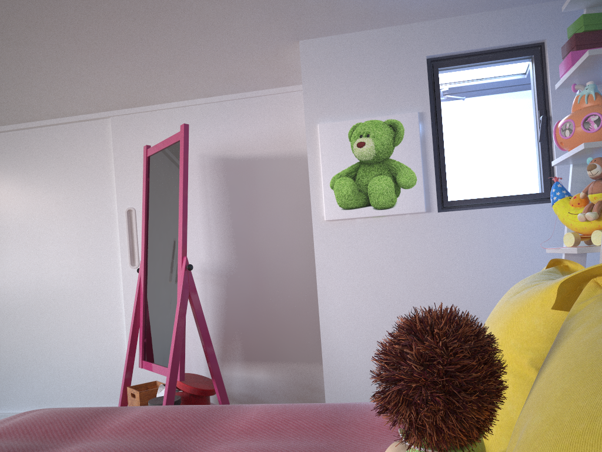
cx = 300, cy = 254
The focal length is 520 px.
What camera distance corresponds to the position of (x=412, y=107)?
2.30 metres

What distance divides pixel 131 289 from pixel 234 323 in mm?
640

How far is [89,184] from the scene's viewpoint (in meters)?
3.04

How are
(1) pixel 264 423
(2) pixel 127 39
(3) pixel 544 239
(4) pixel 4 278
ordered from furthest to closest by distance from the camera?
1. (4) pixel 4 278
2. (2) pixel 127 39
3. (3) pixel 544 239
4. (1) pixel 264 423

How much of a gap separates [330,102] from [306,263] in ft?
2.79

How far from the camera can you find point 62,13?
218cm

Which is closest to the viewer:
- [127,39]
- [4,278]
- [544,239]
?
[544,239]

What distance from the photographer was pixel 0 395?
3.17 meters

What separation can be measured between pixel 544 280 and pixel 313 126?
1556 millimetres

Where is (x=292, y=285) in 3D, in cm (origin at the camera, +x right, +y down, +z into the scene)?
(-5, 17, 279)

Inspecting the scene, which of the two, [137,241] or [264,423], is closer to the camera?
[264,423]

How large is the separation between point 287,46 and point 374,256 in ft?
3.50

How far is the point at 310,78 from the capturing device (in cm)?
239

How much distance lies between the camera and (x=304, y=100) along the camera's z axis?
94.4 inches

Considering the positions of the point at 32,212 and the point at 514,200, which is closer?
the point at 514,200

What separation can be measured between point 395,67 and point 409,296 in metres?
1.02

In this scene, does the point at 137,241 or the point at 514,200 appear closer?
the point at 514,200

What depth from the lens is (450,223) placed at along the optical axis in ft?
7.48

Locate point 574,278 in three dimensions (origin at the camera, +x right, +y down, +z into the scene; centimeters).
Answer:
(38, 3, 72)

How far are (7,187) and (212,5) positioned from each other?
1.83m

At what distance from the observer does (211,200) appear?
113 inches

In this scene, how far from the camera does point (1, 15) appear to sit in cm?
218

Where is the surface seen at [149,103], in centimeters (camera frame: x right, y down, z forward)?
(-85, -84, 291)
